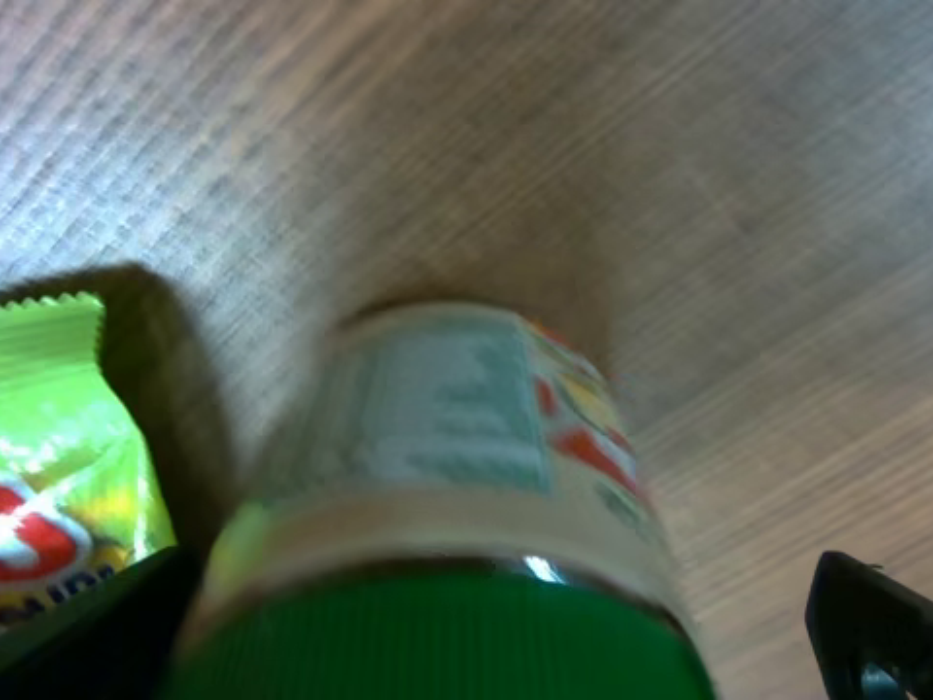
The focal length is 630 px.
### Gripper-to-green-lidded jar located at (440,566) alignment offset, please. I need it in inches. Number only. Use signs: + is right and up.
[-0.2, +1.1]

